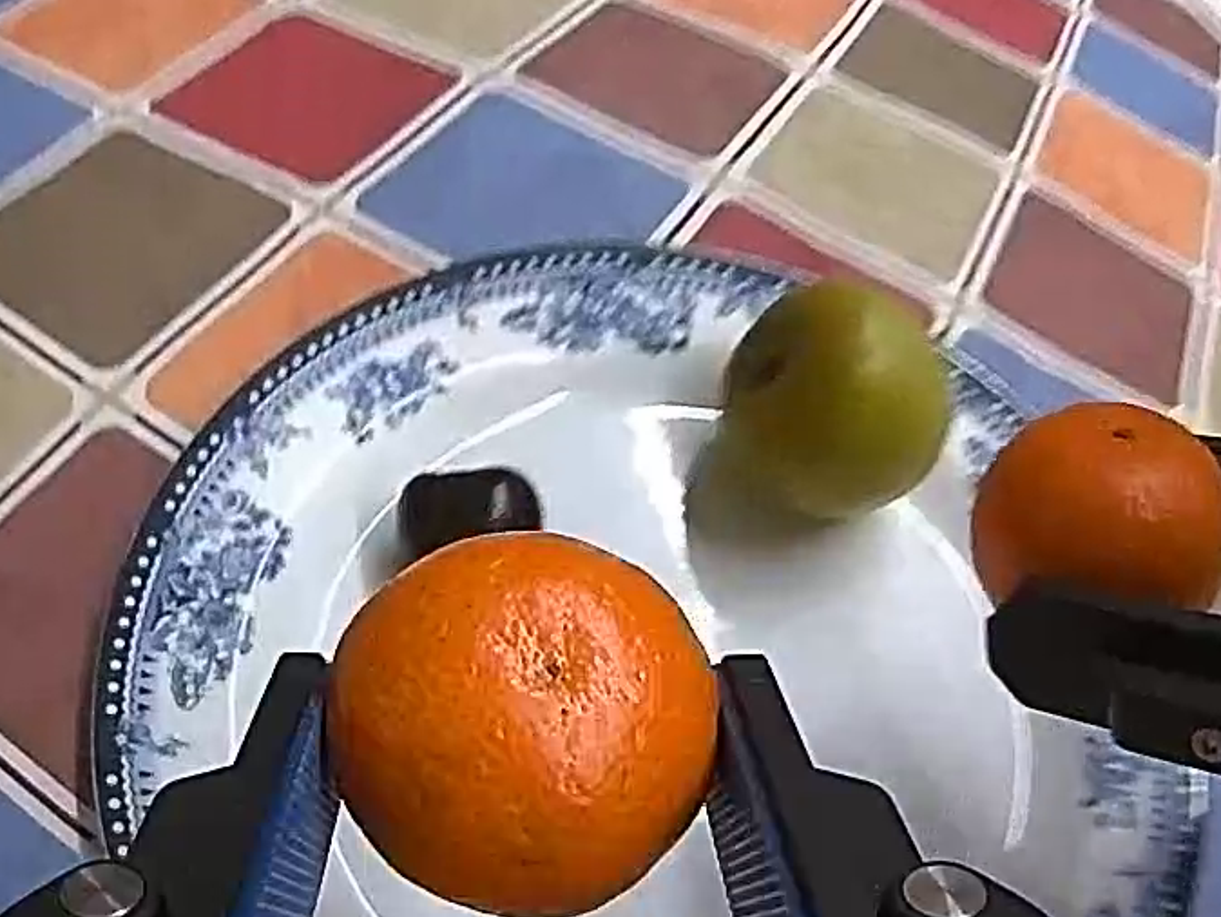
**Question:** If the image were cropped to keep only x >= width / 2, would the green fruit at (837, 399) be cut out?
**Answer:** no

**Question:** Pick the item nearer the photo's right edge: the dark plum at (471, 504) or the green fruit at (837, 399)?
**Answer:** the green fruit

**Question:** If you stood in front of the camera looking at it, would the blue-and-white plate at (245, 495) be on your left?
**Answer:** no

